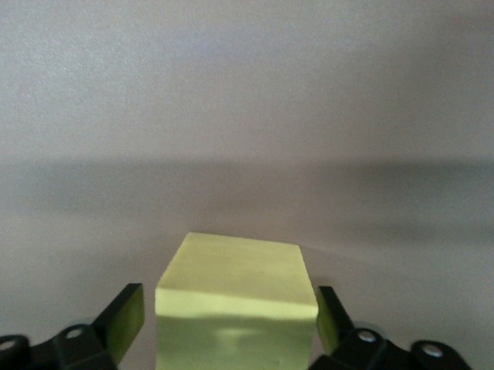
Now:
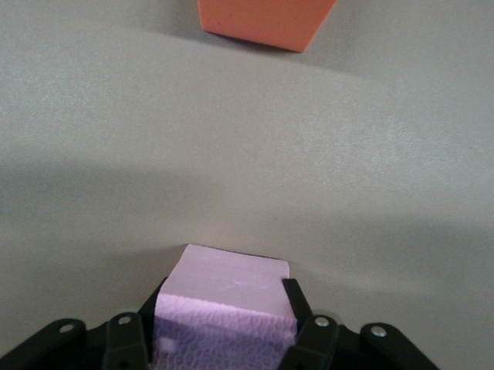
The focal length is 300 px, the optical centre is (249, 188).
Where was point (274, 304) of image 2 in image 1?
moved
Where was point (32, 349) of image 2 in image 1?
on the gripper
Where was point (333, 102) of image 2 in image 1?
out of view
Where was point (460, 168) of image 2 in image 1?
out of view
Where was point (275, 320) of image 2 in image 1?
moved
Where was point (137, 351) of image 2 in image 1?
on the gripper
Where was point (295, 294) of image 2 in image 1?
on the gripper
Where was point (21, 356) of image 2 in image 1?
on the gripper
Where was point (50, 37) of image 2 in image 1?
out of view
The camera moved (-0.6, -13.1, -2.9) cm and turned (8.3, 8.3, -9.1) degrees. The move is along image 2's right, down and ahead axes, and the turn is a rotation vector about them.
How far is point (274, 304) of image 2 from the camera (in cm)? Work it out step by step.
In image 1: it moved, so can't triangulate
Estimated depth: about 12.1 cm
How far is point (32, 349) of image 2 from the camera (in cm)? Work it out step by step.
In image 1: it moves with the camera, so can't triangulate
Estimated depth: about 9.4 cm
